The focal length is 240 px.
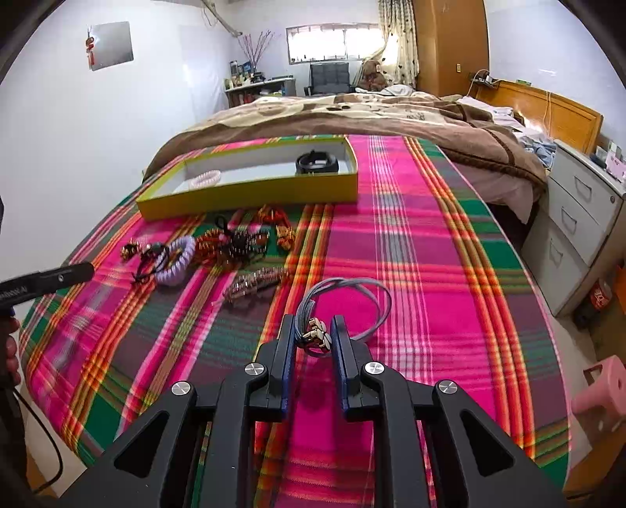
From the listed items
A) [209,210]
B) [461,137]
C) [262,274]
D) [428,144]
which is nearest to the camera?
[262,274]

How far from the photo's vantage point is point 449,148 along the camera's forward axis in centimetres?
63.5

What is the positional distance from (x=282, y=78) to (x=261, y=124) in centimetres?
204.2

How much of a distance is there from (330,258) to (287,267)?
0.034 metres

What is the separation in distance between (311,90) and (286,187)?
8.988ft

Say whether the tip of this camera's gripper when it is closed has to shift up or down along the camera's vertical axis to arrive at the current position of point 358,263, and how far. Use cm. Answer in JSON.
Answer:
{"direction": "up", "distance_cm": 3.6}

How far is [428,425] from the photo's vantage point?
60 mm

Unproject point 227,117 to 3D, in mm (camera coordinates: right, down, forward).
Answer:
(-399, -689, 943)

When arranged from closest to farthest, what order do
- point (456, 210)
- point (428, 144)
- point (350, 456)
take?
point (350, 456)
point (456, 210)
point (428, 144)

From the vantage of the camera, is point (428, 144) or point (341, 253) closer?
point (341, 253)

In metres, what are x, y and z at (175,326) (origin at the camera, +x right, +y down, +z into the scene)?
(-0.098, 0.046, 0.149)

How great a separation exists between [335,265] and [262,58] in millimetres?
3250

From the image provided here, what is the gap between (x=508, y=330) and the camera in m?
0.118

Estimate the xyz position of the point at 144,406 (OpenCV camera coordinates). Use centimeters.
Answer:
(-10.4, 9.0, 10.3)

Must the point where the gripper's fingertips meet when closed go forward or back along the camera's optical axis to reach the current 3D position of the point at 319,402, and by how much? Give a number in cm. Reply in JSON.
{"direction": "back", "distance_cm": 2.1}

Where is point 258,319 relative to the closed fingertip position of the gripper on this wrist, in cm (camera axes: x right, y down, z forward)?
(-3.5, 0.1, 2.1)

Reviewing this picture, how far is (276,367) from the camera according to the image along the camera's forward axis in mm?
81

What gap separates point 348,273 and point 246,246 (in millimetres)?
83

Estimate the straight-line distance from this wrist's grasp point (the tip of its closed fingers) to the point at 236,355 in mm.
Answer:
50

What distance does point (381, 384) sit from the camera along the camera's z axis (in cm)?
6.9

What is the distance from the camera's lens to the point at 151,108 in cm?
124.7

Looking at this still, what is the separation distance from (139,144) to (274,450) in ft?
6.337

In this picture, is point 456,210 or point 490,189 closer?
point 456,210

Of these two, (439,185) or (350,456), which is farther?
(439,185)

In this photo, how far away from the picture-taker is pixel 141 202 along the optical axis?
0.246 m

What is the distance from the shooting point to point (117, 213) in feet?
1.036

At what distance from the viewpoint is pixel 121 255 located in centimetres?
21.5
